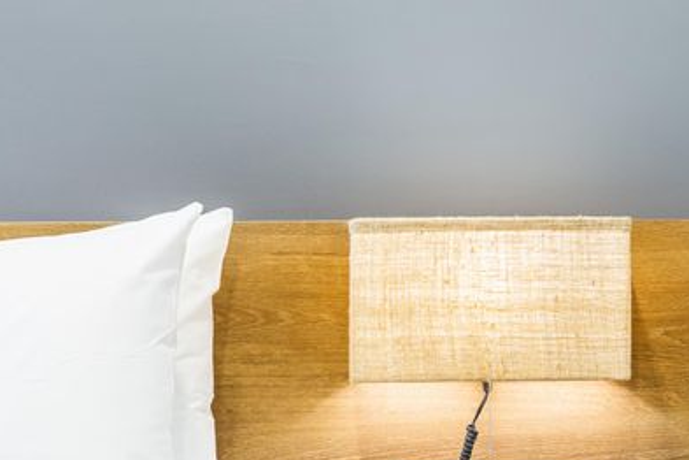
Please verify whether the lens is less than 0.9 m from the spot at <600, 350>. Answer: No
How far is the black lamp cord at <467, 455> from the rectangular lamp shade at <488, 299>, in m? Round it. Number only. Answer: 0.2
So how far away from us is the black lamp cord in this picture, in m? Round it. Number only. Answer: 1.8
